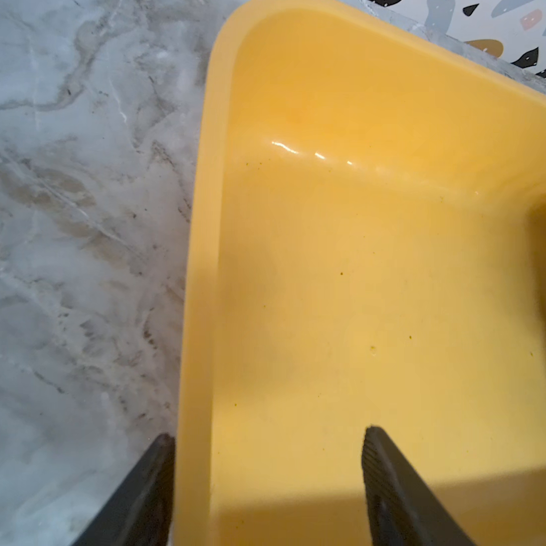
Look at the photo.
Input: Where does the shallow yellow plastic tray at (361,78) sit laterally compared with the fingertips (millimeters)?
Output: 43 millimeters right
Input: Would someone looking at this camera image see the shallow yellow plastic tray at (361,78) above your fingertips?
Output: yes
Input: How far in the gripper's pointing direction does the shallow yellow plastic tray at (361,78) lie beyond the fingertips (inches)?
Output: 4.1 inches
